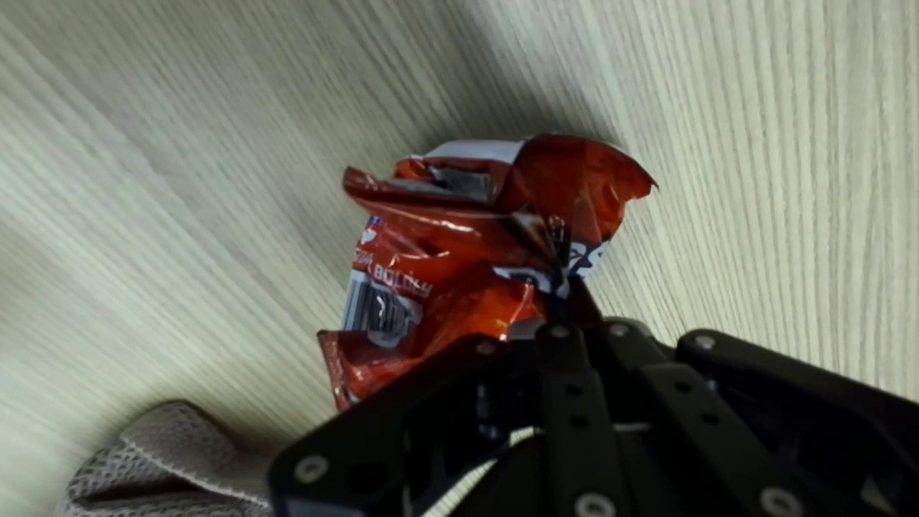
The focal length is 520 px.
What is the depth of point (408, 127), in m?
0.193
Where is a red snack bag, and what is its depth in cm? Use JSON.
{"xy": [490, 205], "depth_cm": 15.5}
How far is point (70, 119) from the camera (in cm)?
17.7
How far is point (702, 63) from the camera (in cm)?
19.4
